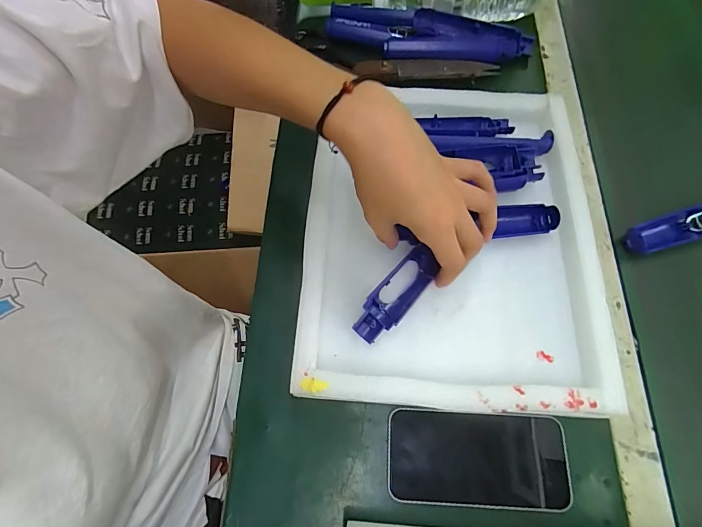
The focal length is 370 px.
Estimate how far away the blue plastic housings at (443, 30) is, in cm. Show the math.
Opposite edges: (325, 29), (534, 40)
Physical span across the line of sight: about 27.7 cm
Span in the image = sqrt((534 - 325)^2 + (40 - 29)^2) = 209 px
Depth = focal length * physical span / span in the image = 370 * 27.7 / 209 = 49.0 cm
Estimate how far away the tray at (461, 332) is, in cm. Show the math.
Opposite edges: (291, 366), (621, 366)
Physical span across the line of sight: about 34.2 cm
Span in the image = 621 - 291 = 330 px
Depth = focal length * physical span / span in the image = 370 * 34.2 / 330 = 38.3 cm
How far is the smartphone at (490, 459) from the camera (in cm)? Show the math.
Opposite edges: (388, 455), (567, 465)
Physical span across the line of sight: about 16.0 cm
Span in the image = sqrt((567 - 388)^2 + (465 - 455)^2) = 179 px
Depth = focal length * physical span / span in the image = 370 * 16.0 / 179 = 33.1 cm
